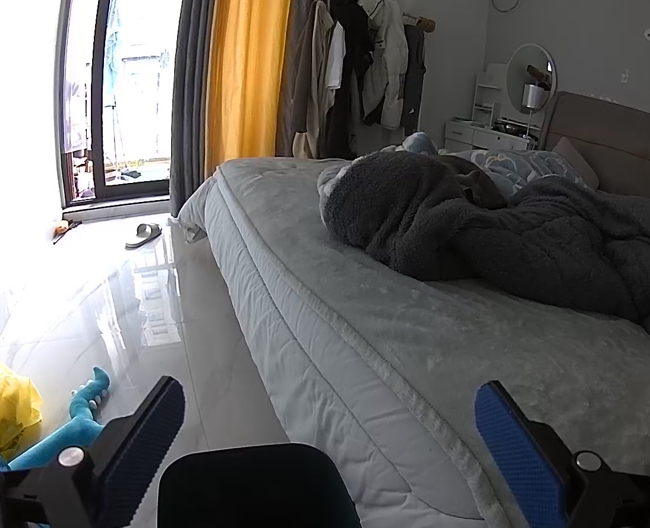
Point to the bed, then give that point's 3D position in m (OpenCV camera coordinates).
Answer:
(449, 336), at (0.139, 0.080, 0.386)

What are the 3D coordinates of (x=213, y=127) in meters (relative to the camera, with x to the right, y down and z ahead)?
(-0.605, -0.747, 1.831)

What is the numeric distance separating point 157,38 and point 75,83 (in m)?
0.58

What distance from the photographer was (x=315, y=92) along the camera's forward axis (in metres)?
1.78

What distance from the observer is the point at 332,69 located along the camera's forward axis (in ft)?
5.65

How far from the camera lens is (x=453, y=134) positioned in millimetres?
2517

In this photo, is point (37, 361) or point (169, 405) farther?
point (37, 361)

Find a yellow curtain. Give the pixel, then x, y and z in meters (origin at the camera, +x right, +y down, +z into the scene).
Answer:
[253,27], at (-0.393, -1.303, 1.678)

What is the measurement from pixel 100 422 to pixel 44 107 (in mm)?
1774

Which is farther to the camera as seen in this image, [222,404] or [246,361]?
[246,361]

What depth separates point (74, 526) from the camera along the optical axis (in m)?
0.05

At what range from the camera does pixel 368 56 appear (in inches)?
72.22

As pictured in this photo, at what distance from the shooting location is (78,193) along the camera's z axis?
200.8cm

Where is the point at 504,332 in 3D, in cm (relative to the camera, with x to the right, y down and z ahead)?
(22.5, 8.4, 41.3)

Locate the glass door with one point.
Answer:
(122, 82)

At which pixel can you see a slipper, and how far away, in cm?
(145, 235), 166.6 cm

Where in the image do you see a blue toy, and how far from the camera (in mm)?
(74, 420), 625 mm

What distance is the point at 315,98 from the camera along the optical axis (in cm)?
180.2

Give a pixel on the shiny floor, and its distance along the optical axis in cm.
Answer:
(104, 313), 109.0 cm

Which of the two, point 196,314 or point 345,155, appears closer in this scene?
point 196,314

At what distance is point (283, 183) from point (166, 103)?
63.81 inches

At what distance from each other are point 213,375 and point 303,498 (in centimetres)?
52.9

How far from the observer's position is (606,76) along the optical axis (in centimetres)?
155.1
